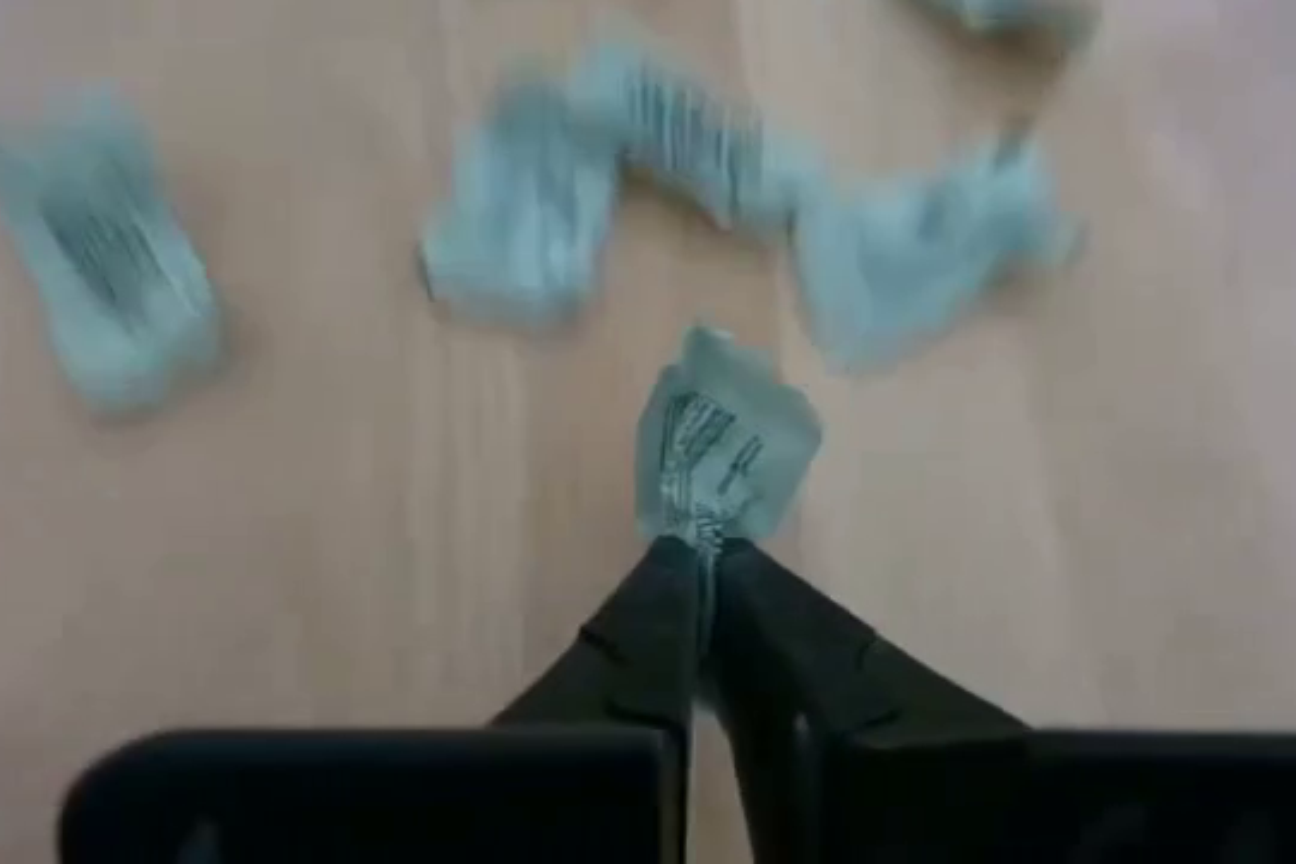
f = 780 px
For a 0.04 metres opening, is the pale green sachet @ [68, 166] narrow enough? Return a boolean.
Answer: True
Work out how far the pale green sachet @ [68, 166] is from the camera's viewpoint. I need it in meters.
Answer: About 0.142 metres.
